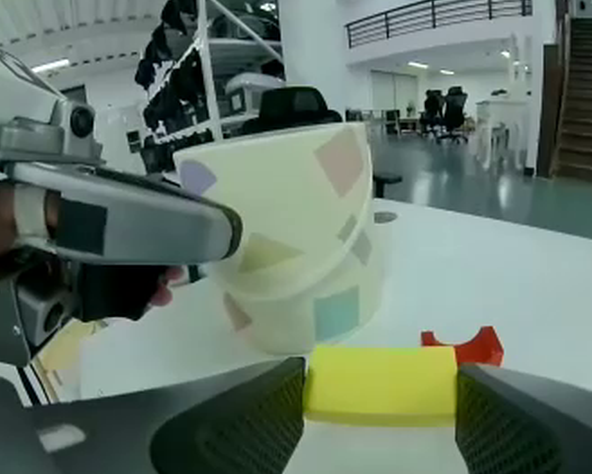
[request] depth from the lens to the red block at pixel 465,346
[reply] 0.18 m.
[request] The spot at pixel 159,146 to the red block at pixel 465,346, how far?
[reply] 3.15 m.
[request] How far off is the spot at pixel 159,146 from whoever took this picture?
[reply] 2.74 m.
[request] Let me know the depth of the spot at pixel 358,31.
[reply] 5.51 m.
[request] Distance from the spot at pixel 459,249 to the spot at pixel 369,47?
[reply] 6.80 m.
